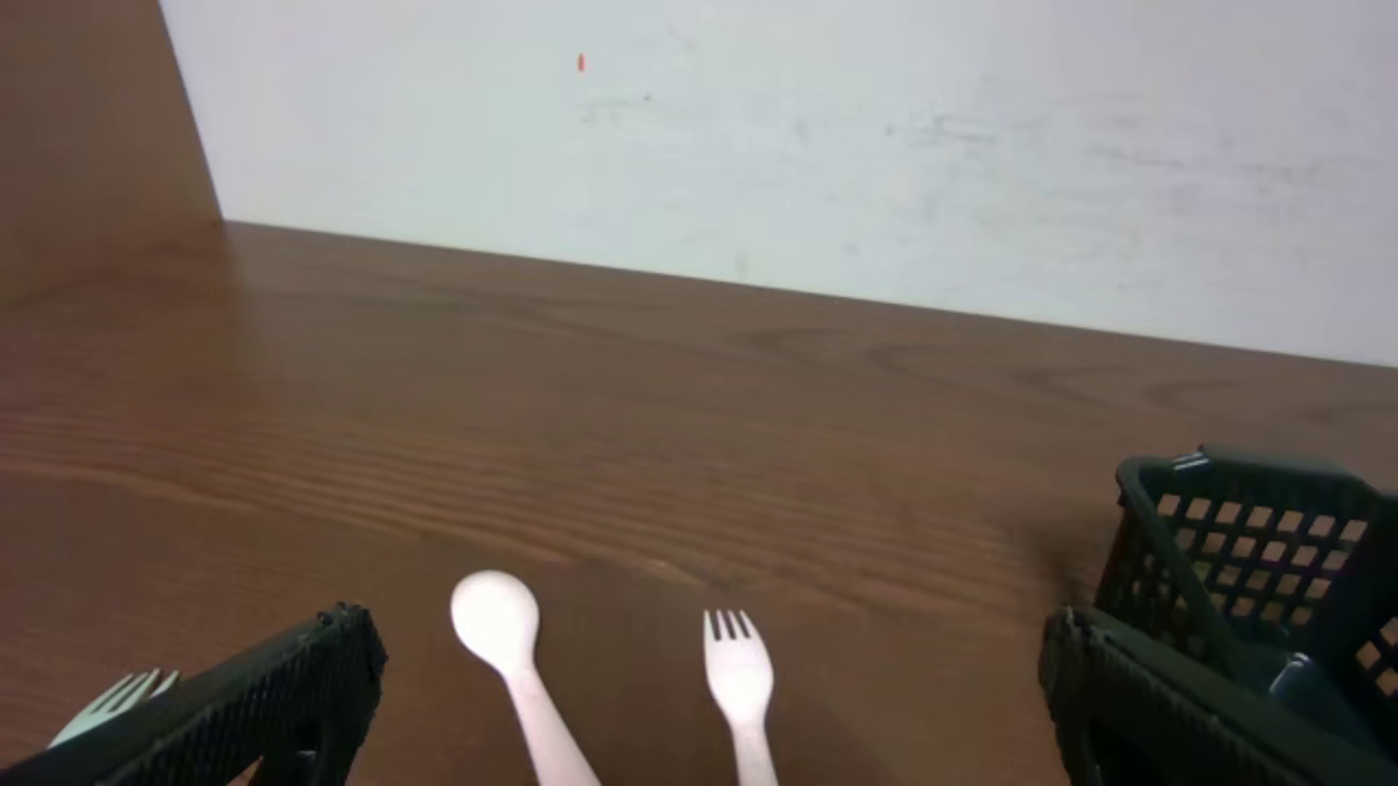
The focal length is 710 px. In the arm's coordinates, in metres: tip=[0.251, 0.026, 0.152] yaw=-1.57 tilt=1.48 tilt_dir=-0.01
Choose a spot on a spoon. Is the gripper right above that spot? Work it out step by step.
Spoon: pixel (492, 599)
Spot straight below the gripper: below the image
Error right in the image ≈ -0.076 m
Error up in the image ≈ 0.144 m
Image right, in the arm's axes = (cos(yaw), sin(yaw)) = (cos(-1.57), sin(-1.57)) = (0.001, -1.000)
Image up, in the arm's axes = (-sin(yaw), cos(yaw)) = (1.000, 0.001)
Move = error right × image right + error up × image up = -0.076 × (0.001, -1.000) + 0.144 × (1.000, 0.001) = (0.144, 0.076) m
Target = tip + move = (0.251, 0.026) + (0.144, 0.076) = (0.395, 0.102) m
Length of the move = √(0.144² + 0.076²) = 0.163 m
Lined up (within 0.02 m)? 0.163 ≥ 0.02, so no
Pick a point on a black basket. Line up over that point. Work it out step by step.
Black basket: pixel (1250, 575)
Spot straight below the gripper: below the image
Error right in the image ≈ 0.238 m
Error up in the image ≈ 0.148 m
Image right, in the arm's axes = (cos(yaw), sin(yaw)) = (cos(-1.57), sin(-1.57)) = (0.001, -1.000)
Image up, in the arm's axes = (-sin(yaw), cos(yaw)) = (1.000, 0.001)
Move = error right × image right + error up × image up = 0.238 × (0.001, -1.000) + 0.148 × (1.000, 0.001) = (0.148, -0.238) m
Target = tip + move = (0.251, 0.026) + (0.148, -0.238) = (0.399, -0.212) m
Length of the move = √(0.148² + (-0.238)²) = 0.280 m
Lined up before the move (within 0.02 m)? 0.280 ≥ 0.02, so no
